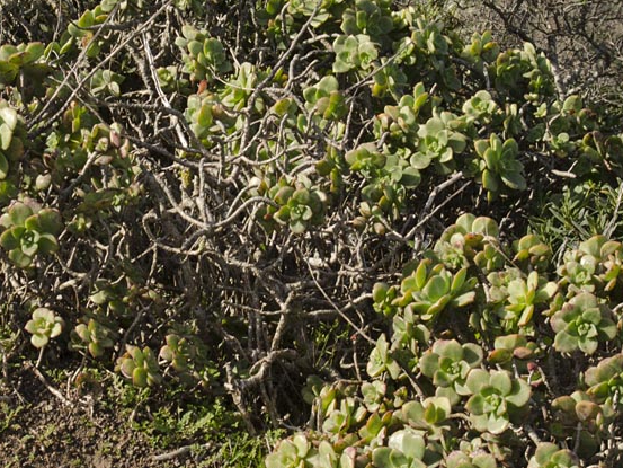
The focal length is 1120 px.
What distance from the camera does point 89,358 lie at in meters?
3.33

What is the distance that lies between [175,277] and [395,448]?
3.45ft

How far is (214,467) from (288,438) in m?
0.22

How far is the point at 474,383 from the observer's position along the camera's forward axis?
2556mm

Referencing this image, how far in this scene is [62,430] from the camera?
3.15 metres

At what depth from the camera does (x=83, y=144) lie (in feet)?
9.91

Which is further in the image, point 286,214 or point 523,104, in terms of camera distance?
point 523,104

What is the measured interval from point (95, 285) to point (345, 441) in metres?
0.83

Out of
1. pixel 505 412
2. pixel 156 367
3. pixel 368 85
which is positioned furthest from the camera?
pixel 368 85

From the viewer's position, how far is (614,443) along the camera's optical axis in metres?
2.70

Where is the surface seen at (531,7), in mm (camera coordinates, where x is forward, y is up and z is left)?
(6977, 1391, -1340)

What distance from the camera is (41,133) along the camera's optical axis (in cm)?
311

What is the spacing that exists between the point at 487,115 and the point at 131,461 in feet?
4.89

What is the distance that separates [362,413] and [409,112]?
952 mm

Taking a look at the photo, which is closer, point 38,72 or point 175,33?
point 38,72

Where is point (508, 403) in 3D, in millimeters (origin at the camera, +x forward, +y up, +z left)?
(2537, -369, -429)

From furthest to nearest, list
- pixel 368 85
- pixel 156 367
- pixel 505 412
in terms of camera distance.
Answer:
pixel 368 85 → pixel 156 367 → pixel 505 412

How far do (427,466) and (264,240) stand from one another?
0.87 meters

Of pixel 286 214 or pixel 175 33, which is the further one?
pixel 175 33

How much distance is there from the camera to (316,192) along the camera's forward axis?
2866 mm

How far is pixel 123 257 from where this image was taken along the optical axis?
3.16 metres

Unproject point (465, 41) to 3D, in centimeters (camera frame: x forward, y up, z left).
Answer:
(467, 79, -63)

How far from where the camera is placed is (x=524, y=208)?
3.72m
